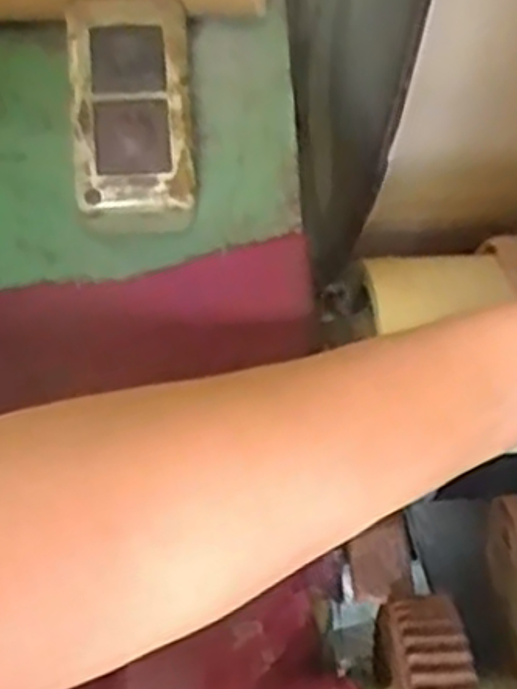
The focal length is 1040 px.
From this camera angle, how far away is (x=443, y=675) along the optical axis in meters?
0.301

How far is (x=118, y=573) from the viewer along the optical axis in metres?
0.297

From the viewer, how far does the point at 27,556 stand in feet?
0.938

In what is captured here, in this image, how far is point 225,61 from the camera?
0.403m

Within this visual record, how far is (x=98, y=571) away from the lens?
0.965ft

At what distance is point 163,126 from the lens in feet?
1.173

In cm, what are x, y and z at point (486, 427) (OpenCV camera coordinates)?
(8.0, 2.9, 36.3)

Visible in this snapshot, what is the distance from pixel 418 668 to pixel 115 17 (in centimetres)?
24.0

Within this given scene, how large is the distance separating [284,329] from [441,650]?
138 mm

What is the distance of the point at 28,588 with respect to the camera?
285mm

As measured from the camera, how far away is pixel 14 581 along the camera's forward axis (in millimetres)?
284

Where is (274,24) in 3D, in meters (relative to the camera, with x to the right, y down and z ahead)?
(0.006, -0.122, 0.400)

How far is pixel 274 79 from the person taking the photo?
0.404 m

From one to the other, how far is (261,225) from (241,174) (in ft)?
0.072

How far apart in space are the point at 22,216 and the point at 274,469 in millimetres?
146

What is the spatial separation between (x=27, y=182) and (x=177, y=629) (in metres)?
0.182

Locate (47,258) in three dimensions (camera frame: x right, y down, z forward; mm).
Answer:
(-78, -32, 389)
